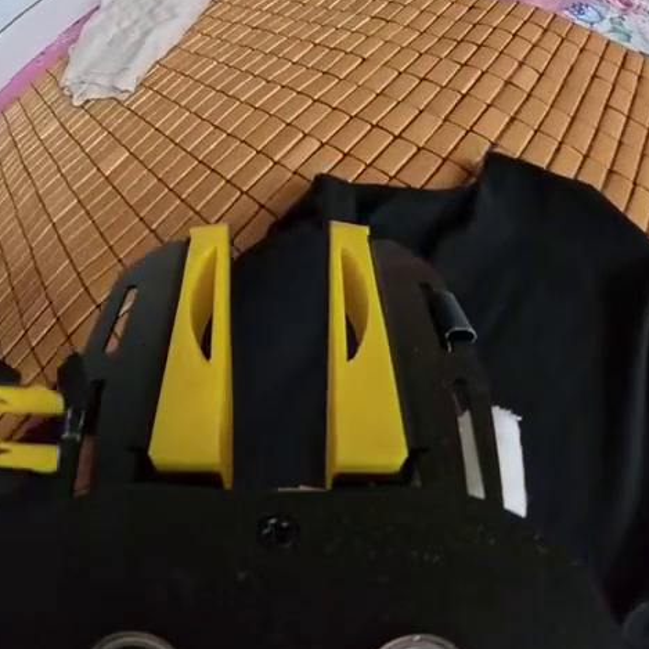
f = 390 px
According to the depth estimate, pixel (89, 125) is 16.3 inches from the camera.
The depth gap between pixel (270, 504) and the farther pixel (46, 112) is 16.0 inches.
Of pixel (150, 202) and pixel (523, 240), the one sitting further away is pixel (150, 202).
